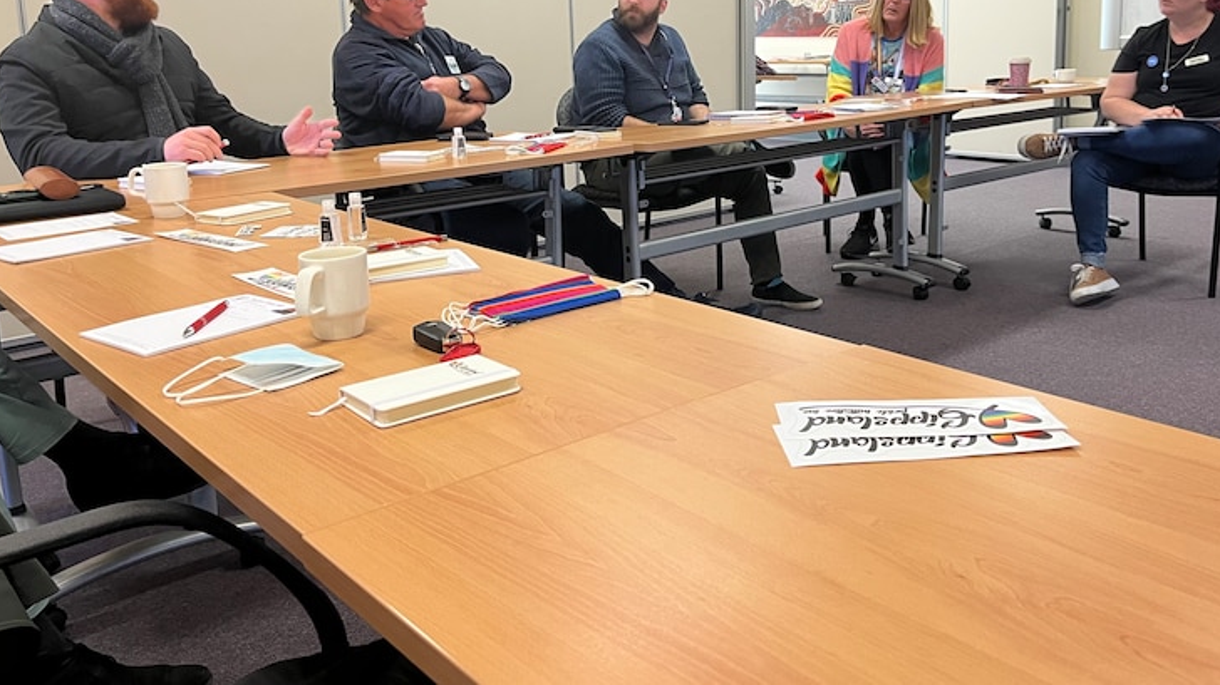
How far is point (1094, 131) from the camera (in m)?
3.78
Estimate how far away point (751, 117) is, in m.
3.63
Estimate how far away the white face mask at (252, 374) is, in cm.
113.7
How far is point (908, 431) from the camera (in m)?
0.94
